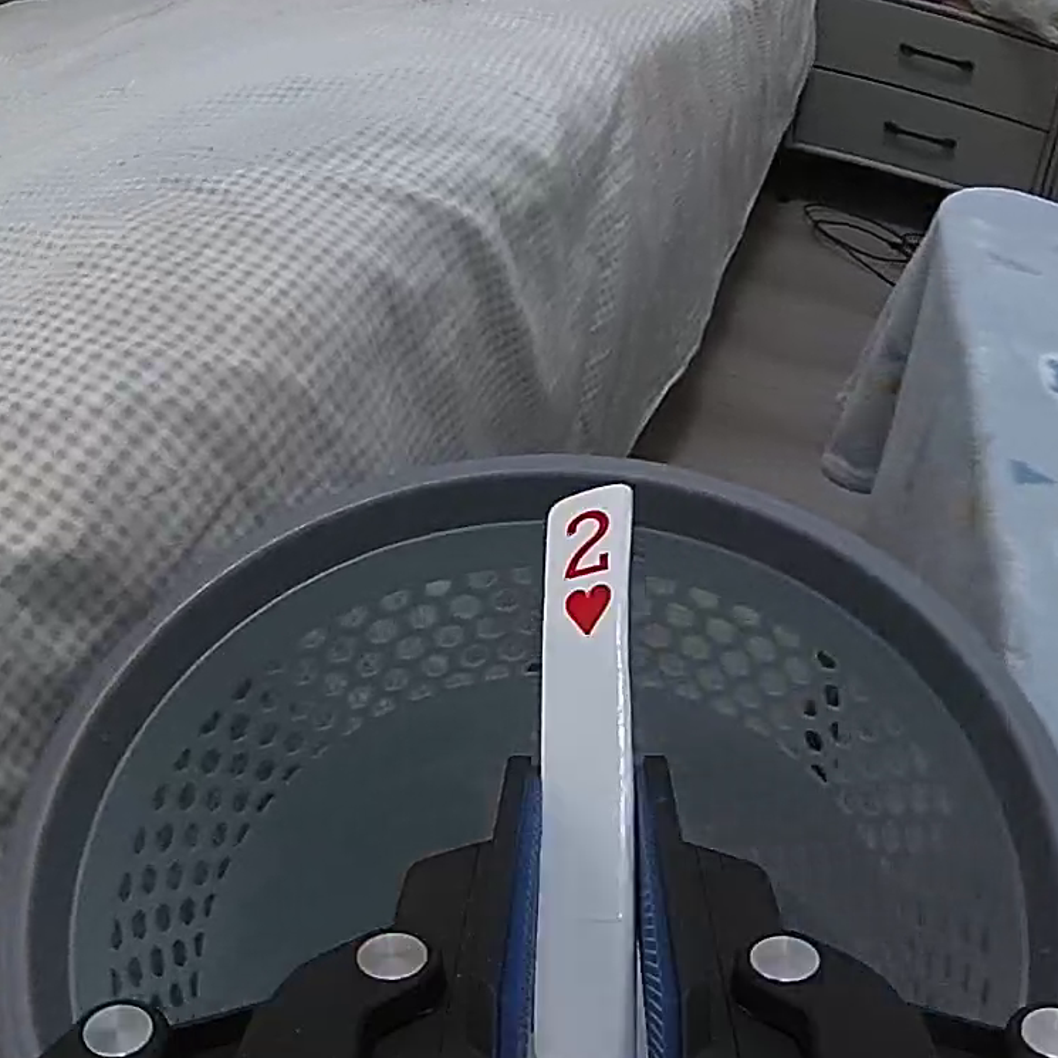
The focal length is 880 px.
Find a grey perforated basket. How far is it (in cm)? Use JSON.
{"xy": [181, 638], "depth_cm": 22.7}
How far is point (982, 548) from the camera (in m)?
0.292
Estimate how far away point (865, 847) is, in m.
0.263
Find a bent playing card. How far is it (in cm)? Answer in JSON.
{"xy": [584, 699], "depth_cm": 12.6}
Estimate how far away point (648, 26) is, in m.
0.572
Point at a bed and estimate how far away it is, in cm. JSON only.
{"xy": [149, 188], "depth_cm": 29.5}
